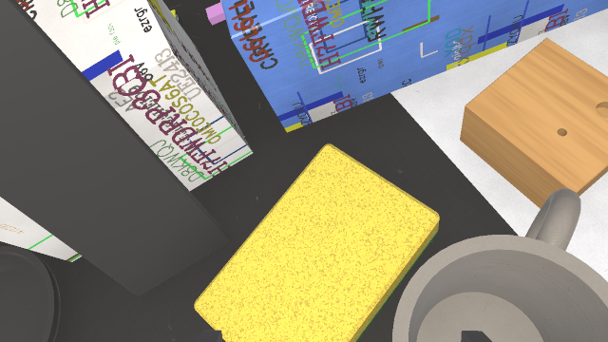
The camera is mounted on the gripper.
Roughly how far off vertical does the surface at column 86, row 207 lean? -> 22 degrees
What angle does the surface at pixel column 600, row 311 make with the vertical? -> 0 degrees
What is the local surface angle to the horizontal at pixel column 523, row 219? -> 0 degrees
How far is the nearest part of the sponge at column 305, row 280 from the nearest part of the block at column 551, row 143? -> 46 millimetres
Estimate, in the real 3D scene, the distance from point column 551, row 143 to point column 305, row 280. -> 132 millimetres
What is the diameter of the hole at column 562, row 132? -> 4 millimetres
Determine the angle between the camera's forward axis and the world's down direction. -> 27 degrees
